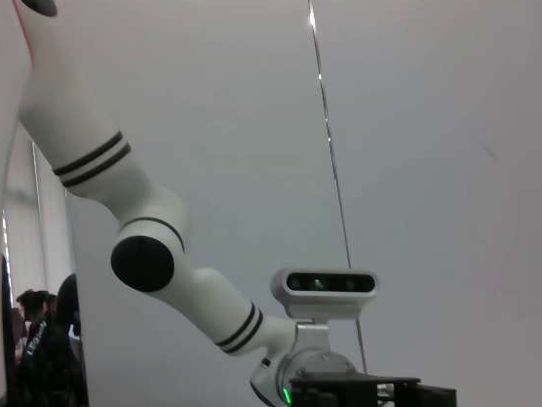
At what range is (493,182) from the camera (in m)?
0.838

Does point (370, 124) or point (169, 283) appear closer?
point (169, 283)

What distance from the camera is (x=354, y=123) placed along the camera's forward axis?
85.2 cm

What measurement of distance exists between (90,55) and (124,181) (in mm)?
416

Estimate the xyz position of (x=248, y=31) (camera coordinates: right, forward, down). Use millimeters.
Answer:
(-33, 869, -250)

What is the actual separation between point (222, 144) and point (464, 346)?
17.49 inches

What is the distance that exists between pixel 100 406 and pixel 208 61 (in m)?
0.509

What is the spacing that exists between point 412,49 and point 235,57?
0.257 metres

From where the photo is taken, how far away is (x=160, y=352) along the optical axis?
82.7 centimetres

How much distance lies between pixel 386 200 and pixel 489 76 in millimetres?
231

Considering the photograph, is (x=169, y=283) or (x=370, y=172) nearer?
(x=169, y=283)

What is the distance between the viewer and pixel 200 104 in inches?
33.83

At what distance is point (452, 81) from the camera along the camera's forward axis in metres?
0.853

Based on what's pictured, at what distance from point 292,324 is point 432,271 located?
320mm

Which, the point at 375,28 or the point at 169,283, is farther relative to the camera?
the point at 375,28

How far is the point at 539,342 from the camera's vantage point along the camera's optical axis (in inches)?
32.33

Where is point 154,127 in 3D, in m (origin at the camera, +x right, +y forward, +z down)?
(-0.168, 0.856, -0.110)

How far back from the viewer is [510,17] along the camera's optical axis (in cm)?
85.9

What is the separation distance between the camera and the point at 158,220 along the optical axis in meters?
0.535

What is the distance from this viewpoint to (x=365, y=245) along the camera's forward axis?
2.744ft

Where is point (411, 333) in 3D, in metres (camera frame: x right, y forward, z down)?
(0.198, 0.828, 0.182)
